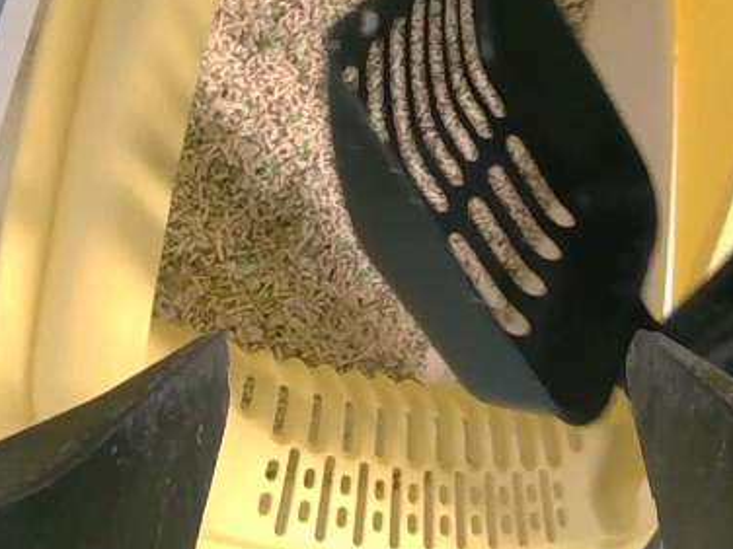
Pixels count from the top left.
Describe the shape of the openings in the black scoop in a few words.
Long, narrow slots with rounded ends

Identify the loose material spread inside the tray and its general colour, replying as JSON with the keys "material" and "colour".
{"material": "small pellets", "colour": "tan"}

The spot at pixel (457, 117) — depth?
19.5 cm.

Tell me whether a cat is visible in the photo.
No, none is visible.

